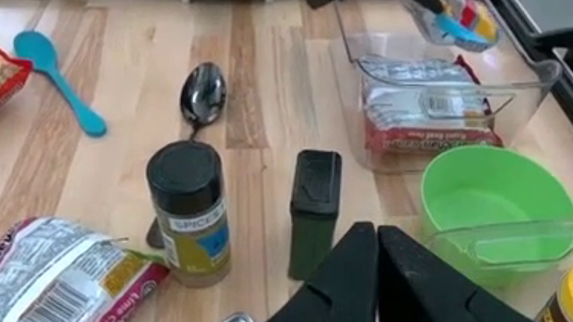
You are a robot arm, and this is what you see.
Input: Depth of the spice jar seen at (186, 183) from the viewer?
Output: The camera sees the spice jar seen at (186, 183) at a depth of 28.8 cm.
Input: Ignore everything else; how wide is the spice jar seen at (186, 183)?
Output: The breadth of the spice jar seen at (186, 183) is about 4.2 cm.
